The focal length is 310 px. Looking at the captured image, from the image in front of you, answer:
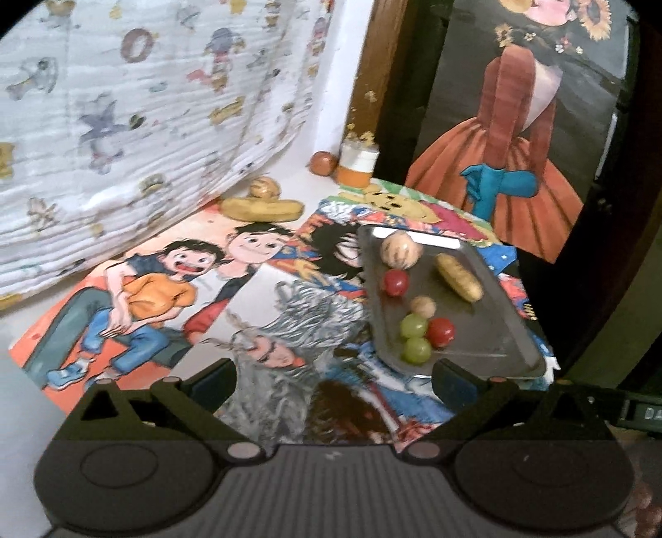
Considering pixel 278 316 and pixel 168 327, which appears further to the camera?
pixel 278 316

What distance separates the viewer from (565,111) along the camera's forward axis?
60.2 cm

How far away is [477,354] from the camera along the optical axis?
0.952 ft

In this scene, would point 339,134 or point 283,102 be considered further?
point 339,134

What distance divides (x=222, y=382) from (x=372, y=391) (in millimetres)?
141

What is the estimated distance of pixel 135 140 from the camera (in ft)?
0.718

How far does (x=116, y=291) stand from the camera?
0.244m

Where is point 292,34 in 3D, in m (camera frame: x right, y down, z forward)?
(-0.068, -0.418, 0.379)

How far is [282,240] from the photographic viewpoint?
0.400 meters

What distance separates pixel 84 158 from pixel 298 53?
0.405 meters

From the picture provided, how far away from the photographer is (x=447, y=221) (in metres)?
0.604

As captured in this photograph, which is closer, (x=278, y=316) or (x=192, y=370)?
(x=192, y=370)

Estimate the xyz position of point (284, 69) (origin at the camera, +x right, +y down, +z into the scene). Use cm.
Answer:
(-8.2, -36.3, 41.3)

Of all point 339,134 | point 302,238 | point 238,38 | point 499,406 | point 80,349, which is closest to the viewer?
point 499,406

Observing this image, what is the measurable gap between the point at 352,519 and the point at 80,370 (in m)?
0.237

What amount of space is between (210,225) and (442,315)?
32.0 centimetres

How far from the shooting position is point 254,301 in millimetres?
284

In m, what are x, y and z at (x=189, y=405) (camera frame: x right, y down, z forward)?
(-0.041, 0.034, 0.076)

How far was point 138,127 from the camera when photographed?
0.704ft

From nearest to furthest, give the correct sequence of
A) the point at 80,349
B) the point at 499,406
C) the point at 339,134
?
the point at 499,406 < the point at 80,349 < the point at 339,134

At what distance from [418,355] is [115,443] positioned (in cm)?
24.1

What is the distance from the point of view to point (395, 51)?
557 mm

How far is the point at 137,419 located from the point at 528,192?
40.36 inches
